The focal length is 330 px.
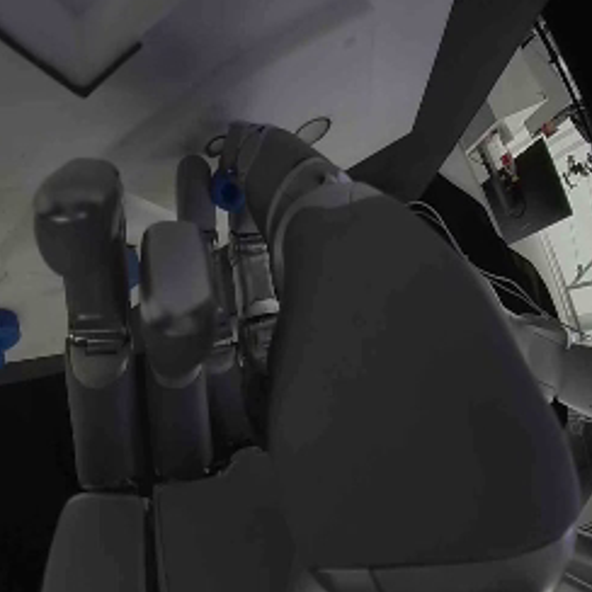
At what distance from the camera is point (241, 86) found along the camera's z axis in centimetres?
10.3

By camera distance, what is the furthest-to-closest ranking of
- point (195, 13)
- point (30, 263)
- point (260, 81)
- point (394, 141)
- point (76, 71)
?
point (394, 141)
point (30, 263)
point (260, 81)
point (195, 13)
point (76, 71)

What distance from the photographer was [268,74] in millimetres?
104

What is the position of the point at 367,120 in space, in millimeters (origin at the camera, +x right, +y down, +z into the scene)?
(43, -86, 183)

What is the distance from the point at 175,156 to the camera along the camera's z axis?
0.405 feet

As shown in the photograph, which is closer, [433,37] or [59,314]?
[433,37]

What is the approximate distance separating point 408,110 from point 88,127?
199 mm

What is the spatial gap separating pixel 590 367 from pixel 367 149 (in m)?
0.445

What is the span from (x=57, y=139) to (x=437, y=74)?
20.6cm

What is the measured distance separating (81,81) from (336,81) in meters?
0.102

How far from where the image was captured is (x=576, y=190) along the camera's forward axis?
269.3 cm

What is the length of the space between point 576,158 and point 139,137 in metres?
4.100

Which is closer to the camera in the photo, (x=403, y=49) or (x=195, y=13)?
(x=195, y=13)

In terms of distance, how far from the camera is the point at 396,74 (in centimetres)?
15.3

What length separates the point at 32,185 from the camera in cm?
9.5

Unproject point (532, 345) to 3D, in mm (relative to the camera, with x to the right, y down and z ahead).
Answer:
(375, 74, 438)

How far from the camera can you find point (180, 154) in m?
0.124

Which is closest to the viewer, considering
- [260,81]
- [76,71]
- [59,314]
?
[76,71]

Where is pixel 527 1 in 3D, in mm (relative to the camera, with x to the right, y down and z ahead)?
(143, -144, 135)

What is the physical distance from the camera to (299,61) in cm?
10.5

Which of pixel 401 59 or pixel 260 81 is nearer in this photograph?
pixel 260 81

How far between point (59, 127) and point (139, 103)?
27 mm

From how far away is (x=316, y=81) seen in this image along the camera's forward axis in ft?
0.393
